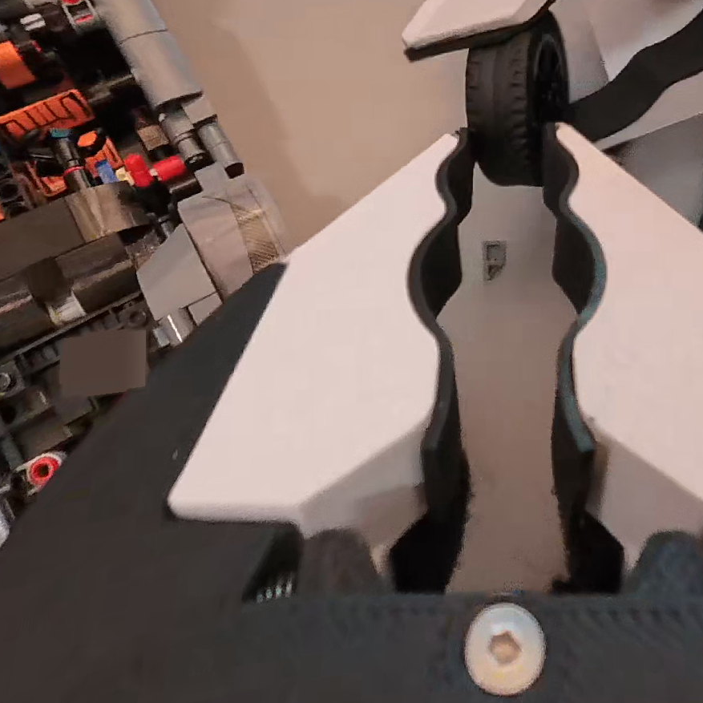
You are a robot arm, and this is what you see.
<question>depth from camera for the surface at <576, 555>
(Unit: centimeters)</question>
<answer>21.8 centimeters.</answer>
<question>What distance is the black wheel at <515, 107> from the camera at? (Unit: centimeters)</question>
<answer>Its depth is about 12.5 centimeters.</answer>
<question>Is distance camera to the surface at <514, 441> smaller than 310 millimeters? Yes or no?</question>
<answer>Yes.</answer>
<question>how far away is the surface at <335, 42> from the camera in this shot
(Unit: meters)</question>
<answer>Roughly 0.257 meters.</answer>
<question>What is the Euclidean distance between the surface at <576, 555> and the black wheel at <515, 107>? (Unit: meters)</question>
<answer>0.153 meters</answer>
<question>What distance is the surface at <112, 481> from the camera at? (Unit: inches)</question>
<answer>I'd say 3.1 inches.</answer>
